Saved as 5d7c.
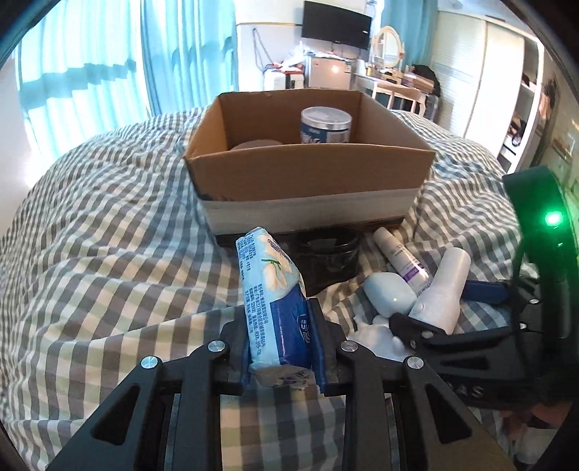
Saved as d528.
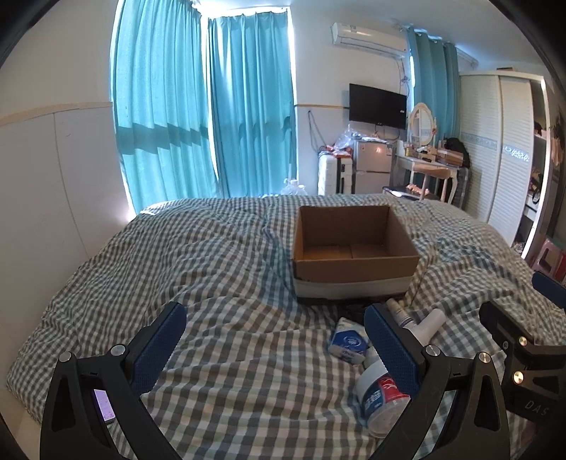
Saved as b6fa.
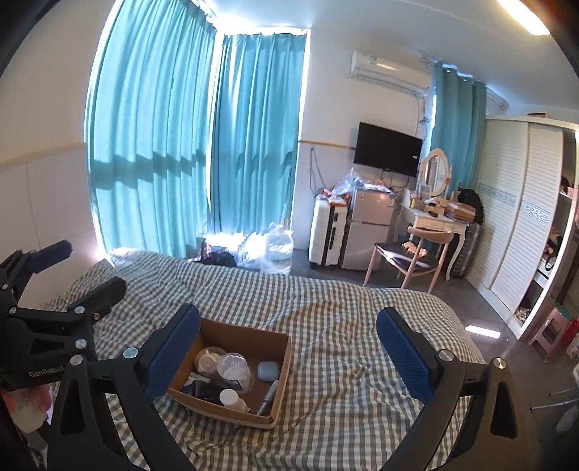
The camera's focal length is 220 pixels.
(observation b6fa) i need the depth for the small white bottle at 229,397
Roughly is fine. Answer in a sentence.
It's about 12 inches away.

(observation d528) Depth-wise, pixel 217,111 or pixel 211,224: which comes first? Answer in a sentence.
Pixel 211,224 is closer to the camera.

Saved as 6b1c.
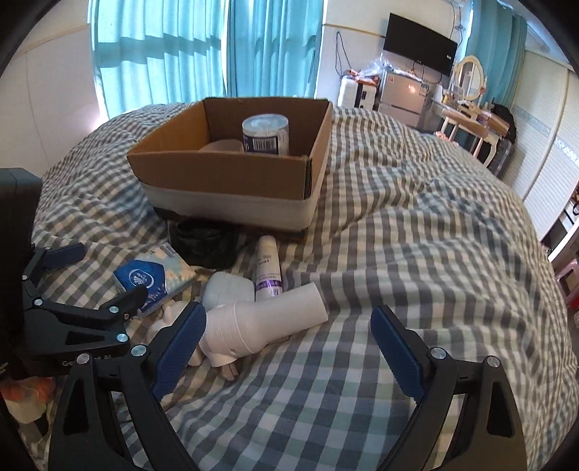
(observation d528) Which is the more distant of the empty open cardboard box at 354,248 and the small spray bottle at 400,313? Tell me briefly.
The empty open cardboard box.

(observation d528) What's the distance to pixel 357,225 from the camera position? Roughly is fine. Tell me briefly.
Close to 19 inches.

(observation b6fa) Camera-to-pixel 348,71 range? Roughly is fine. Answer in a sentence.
It's about 68 inches away.

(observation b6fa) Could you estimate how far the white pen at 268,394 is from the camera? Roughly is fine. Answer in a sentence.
It's roughly 15 inches from the lens.

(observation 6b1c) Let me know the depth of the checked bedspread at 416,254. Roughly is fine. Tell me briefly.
About 7 inches.

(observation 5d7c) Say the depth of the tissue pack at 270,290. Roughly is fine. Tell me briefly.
4 inches.

